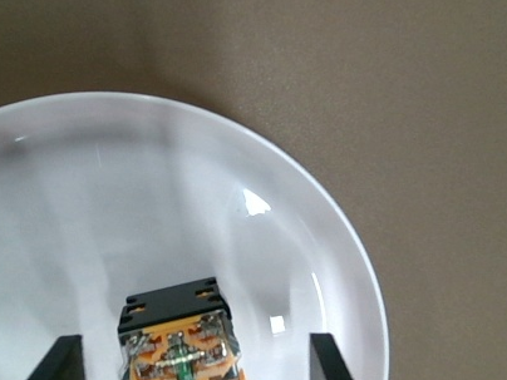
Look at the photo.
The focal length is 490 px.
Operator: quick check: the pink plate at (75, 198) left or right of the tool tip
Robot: Left.
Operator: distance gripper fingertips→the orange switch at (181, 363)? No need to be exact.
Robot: About 2 cm.
